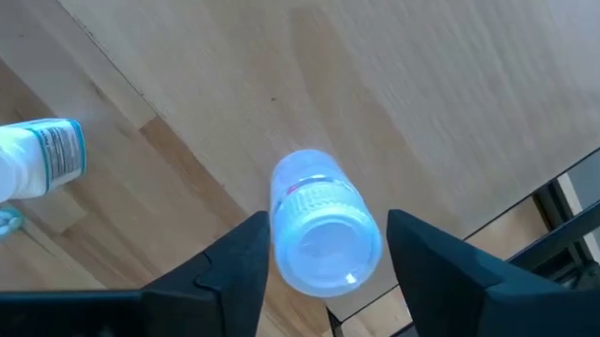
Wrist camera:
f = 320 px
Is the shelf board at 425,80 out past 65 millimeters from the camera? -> Yes
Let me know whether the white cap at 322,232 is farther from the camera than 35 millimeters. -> Yes
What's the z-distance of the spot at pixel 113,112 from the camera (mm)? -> 271
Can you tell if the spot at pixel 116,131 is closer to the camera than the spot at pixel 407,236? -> No
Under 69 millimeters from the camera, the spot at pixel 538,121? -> No
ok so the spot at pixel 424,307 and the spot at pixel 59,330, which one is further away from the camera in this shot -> spot at pixel 424,307
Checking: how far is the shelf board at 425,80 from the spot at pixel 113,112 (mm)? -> 251
